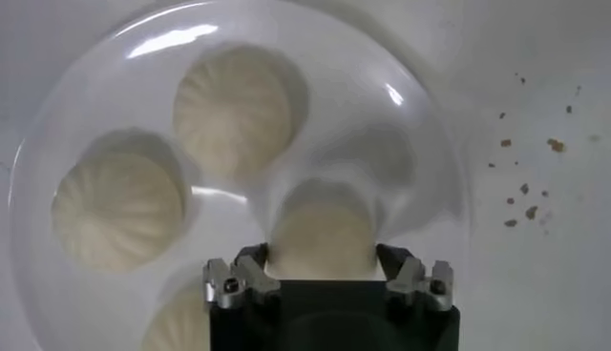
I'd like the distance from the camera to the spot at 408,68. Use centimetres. Around 23.7 centimetres.
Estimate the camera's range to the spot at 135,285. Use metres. Around 0.238 metres.
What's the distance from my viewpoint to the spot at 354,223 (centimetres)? Around 23.5 centimetres.
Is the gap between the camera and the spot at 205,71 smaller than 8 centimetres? Nope.
